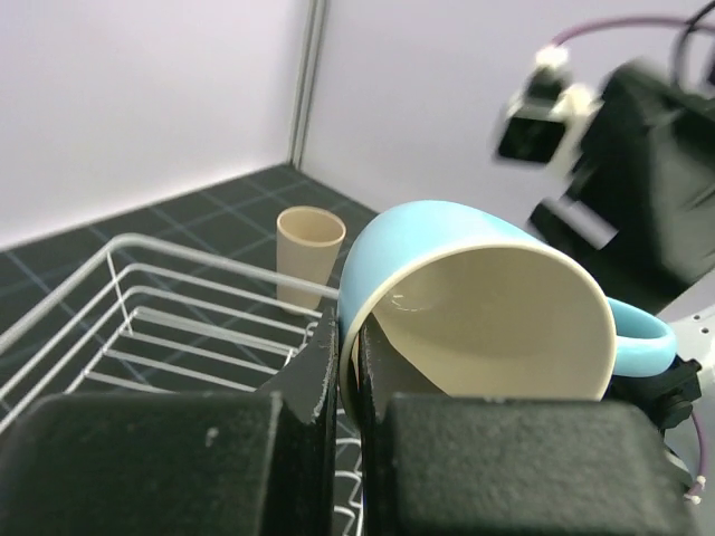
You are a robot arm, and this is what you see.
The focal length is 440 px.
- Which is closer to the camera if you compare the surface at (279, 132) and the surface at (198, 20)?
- Looks like the surface at (198, 20).
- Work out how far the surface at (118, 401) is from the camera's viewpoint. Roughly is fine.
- I'd say 35 millimetres.
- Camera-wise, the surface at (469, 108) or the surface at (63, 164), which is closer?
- The surface at (63, 164), by the look of it.
